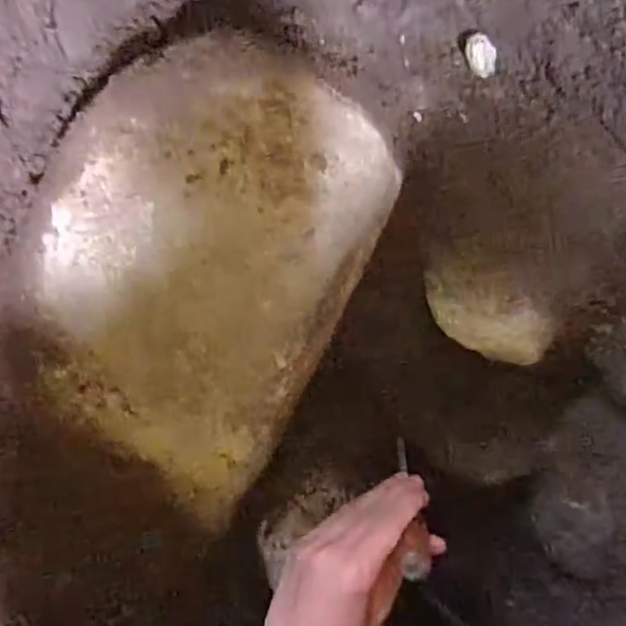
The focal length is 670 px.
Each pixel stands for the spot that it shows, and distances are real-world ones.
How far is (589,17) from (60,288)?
0.40 metres

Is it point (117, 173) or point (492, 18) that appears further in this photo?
point (492, 18)

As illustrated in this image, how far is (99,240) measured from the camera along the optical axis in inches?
16.90

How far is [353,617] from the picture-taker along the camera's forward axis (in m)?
0.40

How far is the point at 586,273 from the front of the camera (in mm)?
509

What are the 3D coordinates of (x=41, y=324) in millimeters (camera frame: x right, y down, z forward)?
(-193, 9, 476)

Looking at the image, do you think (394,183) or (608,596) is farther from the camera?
(608,596)

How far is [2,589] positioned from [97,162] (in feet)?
1.04

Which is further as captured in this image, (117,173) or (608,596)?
(608,596)

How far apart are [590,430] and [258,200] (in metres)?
0.34

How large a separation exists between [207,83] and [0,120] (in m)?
0.16

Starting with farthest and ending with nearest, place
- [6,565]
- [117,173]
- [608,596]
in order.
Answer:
[608,596] > [6,565] > [117,173]

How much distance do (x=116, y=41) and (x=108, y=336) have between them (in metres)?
0.21

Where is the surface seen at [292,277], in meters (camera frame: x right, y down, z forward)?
(-0.012, -0.021, 0.406)

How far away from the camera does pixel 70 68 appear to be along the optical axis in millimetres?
486

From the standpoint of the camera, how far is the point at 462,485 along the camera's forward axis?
1.863ft

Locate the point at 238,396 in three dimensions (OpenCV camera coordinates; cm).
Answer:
(-5.1, 5.7, 45.0)

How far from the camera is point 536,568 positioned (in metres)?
0.56

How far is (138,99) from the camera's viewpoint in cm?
41.6

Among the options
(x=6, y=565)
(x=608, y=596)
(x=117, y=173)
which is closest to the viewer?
(x=117, y=173)

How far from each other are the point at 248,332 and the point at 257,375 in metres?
0.04

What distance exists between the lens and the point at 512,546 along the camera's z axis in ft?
1.84

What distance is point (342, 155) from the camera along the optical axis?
1.352 feet
